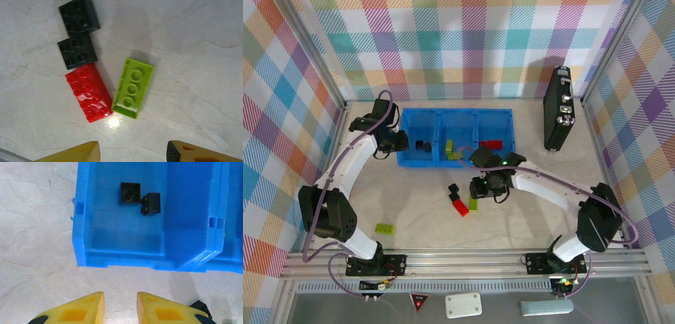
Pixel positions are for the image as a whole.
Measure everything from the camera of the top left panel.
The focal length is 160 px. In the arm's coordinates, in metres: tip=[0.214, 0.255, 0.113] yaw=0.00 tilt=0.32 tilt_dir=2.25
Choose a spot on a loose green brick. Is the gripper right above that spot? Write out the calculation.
Loose green brick: pixel (133, 87)
Going straight down, the gripper lands at: (151, 100)
Gap right in the picture: about -0.019 m
Gap up in the picture: about 0.016 m
Picture right, in the arm's axes = (cos(yaw), sin(yaw)) = (cos(0.00), sin(0.00)) = (1.000, 0.000)
Picture up, in the arm's axes = (-sin(yaw), cos(yaw)) = (0.000, 1.000)
Move = gap right * picture right + gap up * picture up = -0.019 * (1.000, 0.000) + 0.016 * (0.000, 1.000) = (-0.019, 0.016) m
Target = tip + move = (0.214, 0.255) + (-0.019, 0.016) = (0.195, 0.271) m
Distance to move = sqrt((-0.019)^2 + 0.016^2) = 0.025 m
Lined up (within 0.02 m)? 0.025 >= 0.02, so no
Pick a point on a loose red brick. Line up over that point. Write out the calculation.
Loose red brick: pixel (88, 91)
Going straight down, the gripper lands at: (151, 100)
Gap right in the picture: about -0.068 m
Gap up in the picture: about 0.012 m
Picture right, in the arm's axes = (cos(yaw), sin(yaw)) = (cos(0.00), sin(0.00)) = (1.000, 0.000)
Picture up, in the arm's axes = (-sin(yaw), cos(yaw)) = (0.000, 1.000)
Move = gap right * picture right + gap up * picture up = -0.068 * (1.000, 0.000) + 0.012 * (0.000, 1.000) = (-0.068, 0.012) m
Target = tip + move = (0.214, 0.255) + (-0.068, 0.012) = (0.146, 0.267) m
Distance to move = sqrt((-0.068)^2 + 0.012^2) = 0.069 m
Already lined up (within 0.02 m)? 0.069 >= 0.02, so no
